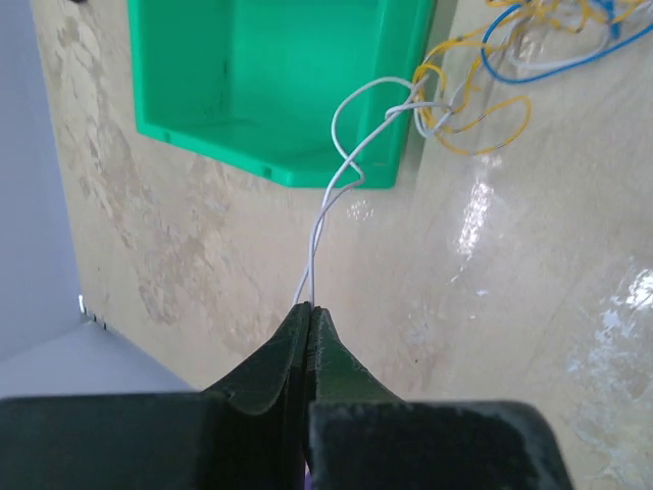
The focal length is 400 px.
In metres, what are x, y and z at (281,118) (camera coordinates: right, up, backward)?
(-0.040, 0.098, -0.302)

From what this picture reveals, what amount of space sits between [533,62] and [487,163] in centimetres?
5.7

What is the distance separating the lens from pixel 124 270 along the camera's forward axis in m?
0.517

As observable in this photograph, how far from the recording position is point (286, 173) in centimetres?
21.9

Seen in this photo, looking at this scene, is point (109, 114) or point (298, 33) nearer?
point (298, 33)

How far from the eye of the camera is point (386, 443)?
32mm

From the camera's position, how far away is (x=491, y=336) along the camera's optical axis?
26.6 cm

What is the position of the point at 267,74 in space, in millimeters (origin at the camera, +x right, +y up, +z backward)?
(-49, 131, -297)

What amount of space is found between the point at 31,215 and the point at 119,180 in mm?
209

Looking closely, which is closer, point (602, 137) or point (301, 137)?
point (602, 137)

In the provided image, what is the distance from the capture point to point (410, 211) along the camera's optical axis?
271mm

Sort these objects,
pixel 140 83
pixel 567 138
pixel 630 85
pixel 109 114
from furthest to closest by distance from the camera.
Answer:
pixel 109 114, pixel 140 83, pixel 567 138, pixel 630 85

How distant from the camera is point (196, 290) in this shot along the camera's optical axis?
43.9cm

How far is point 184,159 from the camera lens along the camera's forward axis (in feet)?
1.257

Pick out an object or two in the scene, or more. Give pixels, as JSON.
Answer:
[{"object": "white cable", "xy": [332, 194]}]

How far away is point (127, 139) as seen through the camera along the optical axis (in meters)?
0.424

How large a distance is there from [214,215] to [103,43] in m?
0.211

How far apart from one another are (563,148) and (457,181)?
6.0cm
